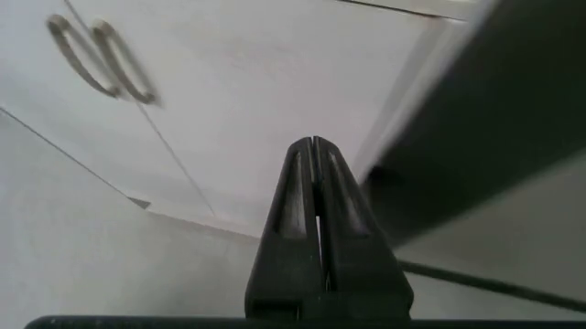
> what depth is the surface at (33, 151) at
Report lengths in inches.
approx. 42.7in
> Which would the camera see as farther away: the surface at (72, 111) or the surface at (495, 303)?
the surface at (495, 303)
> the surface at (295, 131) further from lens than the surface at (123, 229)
no
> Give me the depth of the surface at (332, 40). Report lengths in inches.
approx. 8.7in
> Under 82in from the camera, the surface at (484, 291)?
yes
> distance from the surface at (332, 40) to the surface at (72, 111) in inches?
approx. 15.5in
